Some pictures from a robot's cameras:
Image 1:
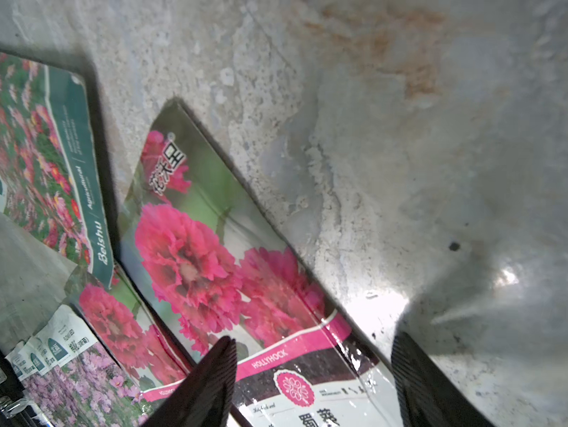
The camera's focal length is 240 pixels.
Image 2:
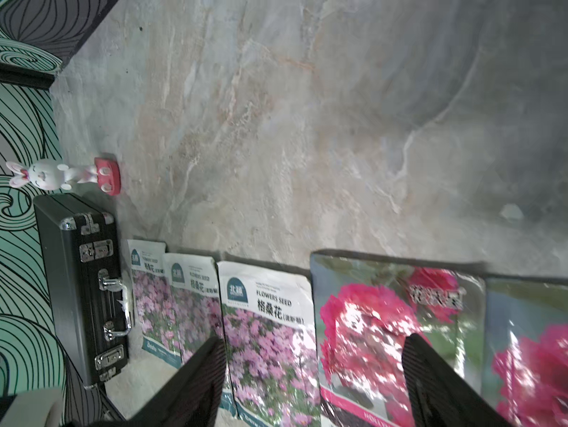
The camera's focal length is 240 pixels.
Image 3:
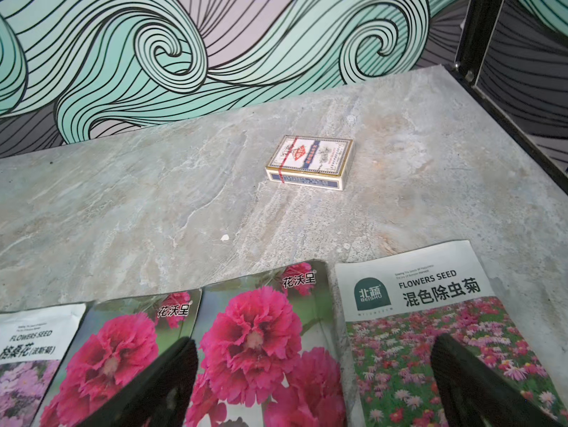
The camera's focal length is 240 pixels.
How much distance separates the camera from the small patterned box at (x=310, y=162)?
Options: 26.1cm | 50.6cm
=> 26.1cm
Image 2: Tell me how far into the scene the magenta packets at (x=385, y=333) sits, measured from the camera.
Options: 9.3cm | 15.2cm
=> 15.2cm
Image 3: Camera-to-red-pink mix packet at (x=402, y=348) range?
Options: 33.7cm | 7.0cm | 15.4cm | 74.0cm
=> 15.4cm
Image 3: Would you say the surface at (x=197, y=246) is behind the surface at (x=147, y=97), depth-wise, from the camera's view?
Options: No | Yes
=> No
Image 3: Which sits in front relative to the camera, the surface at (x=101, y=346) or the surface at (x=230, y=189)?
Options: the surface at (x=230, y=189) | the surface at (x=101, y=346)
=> the surface at (x=101, y=346)
